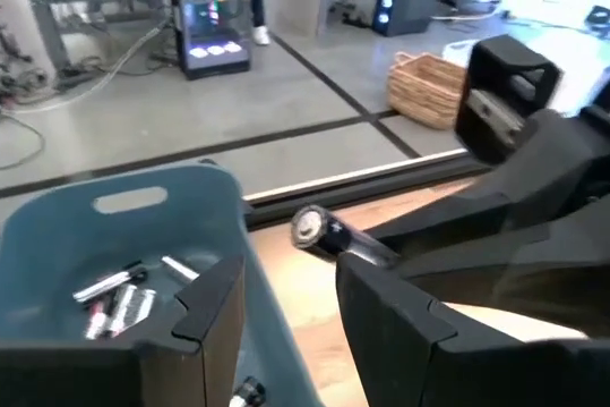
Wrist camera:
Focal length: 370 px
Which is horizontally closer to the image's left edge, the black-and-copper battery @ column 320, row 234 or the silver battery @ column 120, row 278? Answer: the silver battery
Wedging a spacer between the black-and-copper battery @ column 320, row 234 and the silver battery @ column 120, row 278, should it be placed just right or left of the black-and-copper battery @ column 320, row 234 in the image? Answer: left
